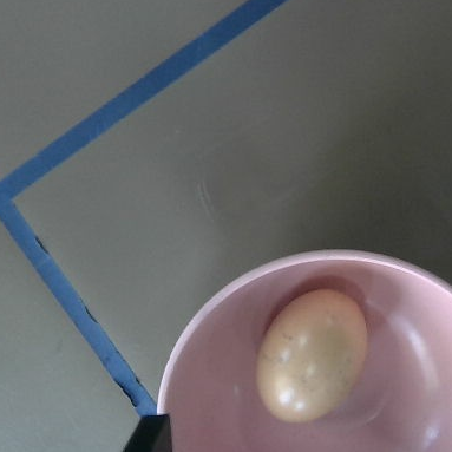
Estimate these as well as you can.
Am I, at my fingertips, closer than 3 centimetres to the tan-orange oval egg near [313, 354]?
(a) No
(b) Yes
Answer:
a
